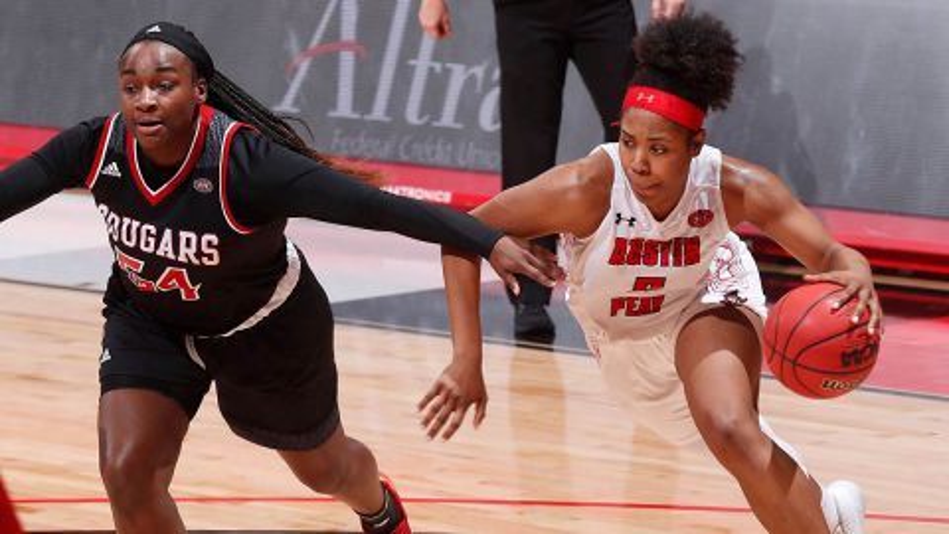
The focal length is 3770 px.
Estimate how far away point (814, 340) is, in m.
8.758
